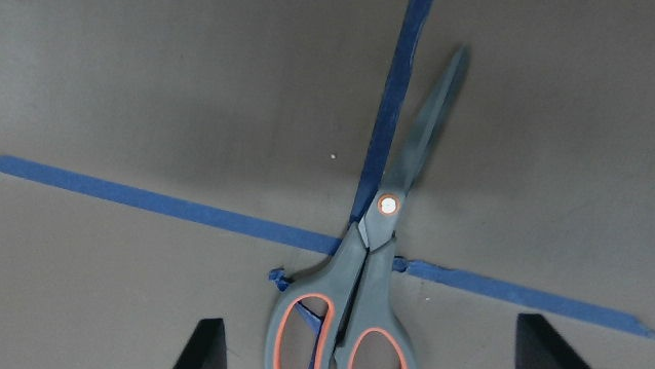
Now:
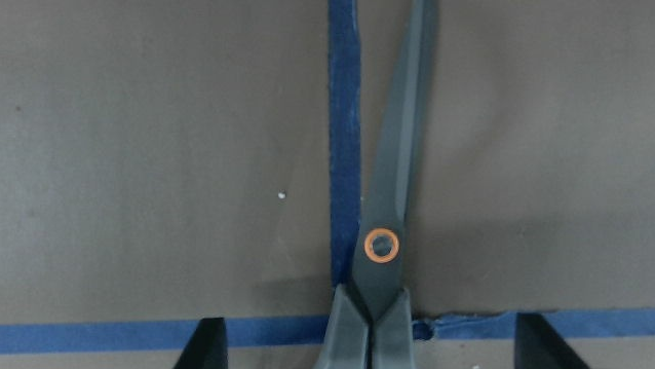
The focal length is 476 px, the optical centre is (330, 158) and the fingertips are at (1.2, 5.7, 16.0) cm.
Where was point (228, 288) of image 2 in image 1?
[282, 203]
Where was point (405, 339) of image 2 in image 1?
[386, 269]
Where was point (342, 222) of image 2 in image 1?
[367, 183]
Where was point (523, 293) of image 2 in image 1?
[473, 261]
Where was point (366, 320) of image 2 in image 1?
[365, 249]
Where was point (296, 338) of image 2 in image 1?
[317, 248]
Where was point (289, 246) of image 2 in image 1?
[328, 188]
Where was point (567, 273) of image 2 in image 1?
[506, 254]
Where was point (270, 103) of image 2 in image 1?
[340, 93]
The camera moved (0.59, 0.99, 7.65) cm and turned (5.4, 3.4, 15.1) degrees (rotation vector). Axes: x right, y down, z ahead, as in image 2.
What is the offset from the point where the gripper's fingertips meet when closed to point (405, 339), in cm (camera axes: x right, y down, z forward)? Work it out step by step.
Match in image 1: (386, 269)
Lens distortion: small
With the camera's turn undone = (386, 269) rotated by (-5.4, -3.4, -15.1) degrees = (392, 301)
Shift in y = 301 − 339 = -38 px
Pixels from centre = 301 − 158 = 143 px
Depth = (focal length × move down − pixels from centre × move ahead) / shift = (476 × 0.99 − 143 × 7.65) / (-38) = (471.24 − 1093.95) / (-38) = -622.71 / (-38) = 16.4 cm
Right of the camera = (x − centre x) × depth / focal length = (405 − 330) × 16.4 / 476 = 2.6 cm
Down from the camera = (y − centre y) × depth / focal length = (339 − 158) × 16.4 / 476 = 6.2 cm
Offset = (right, down, depth) − fingertips = (2.6, 6.2, 16.4) − (1.2, 5.7, 16.0) = (1.4, 0.5, 0.4) cm
Is that point where the fingertips would close? yes
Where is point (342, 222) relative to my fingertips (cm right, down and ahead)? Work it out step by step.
Match in image 1: (367, 183)
Lens distortion: small
With the camera's turn undone = (367, 183) rotated by (-5.4, -3.4, -15.1) degrees = (350, 221)
Shift in x = 350 − 342 = 8 px, too small to triangulate
Estimated depth ≈ 15.3 cm
Right of the camera = (x − centre x) × depth / focal length = (342 − 330) × 15.3 / 476 = 0.4 cm
Down from the camera = (y − centre y) × depth / focal length = (222 − 158) × 15.3 / 476 = 2.1 cm
Offset = (right, down, depth) − fingertips = (0.4, 2.1, 15.3) − (1.2, 5.7, 16.0) = (-0.8, -3.6, -0.7) cm
Is that point where the fingertips would close? no
